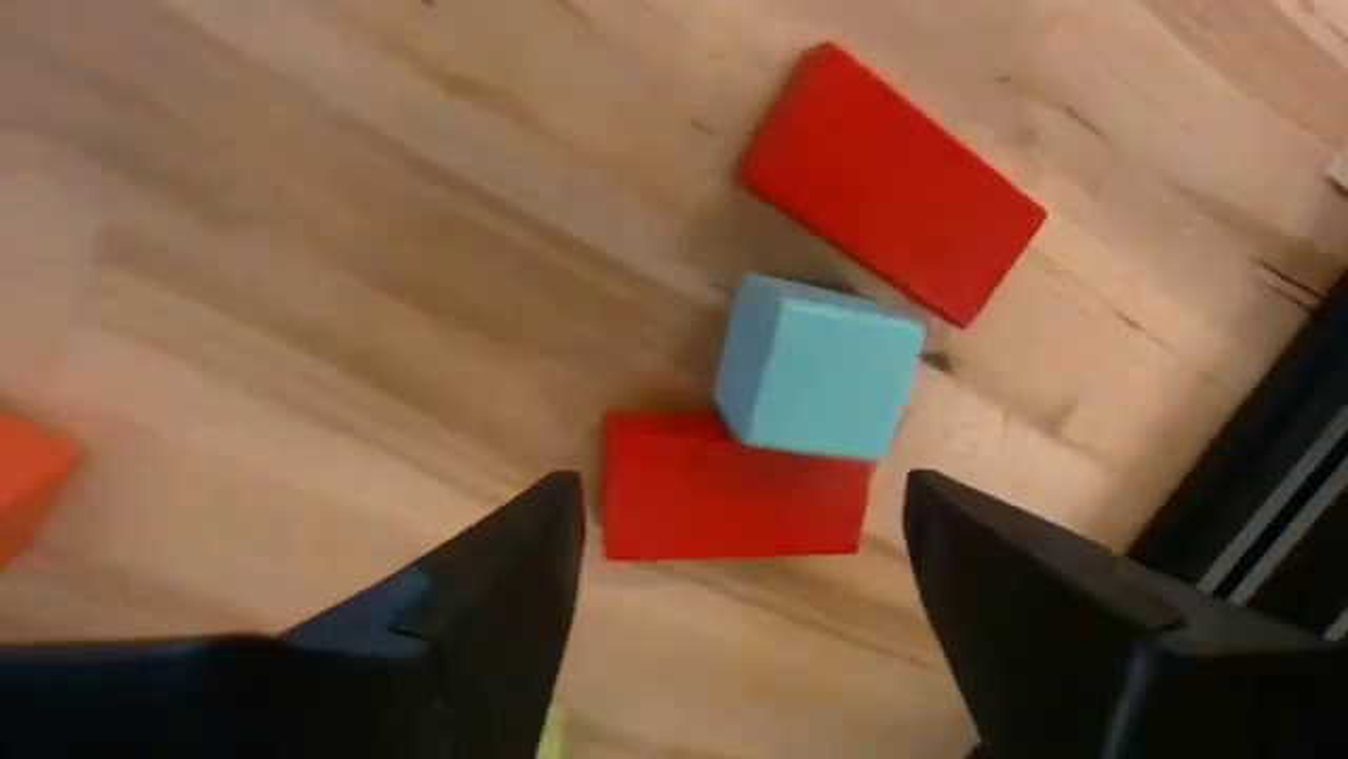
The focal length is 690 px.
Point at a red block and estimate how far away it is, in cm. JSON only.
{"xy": [854, 161], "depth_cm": 13.7}
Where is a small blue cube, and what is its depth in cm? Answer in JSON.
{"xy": [822, 351], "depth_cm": 13.3}
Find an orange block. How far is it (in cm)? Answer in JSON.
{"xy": [38, 456], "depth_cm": 13.5}
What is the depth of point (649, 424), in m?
0.15
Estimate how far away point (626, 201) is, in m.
0.14
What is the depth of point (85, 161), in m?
0.12
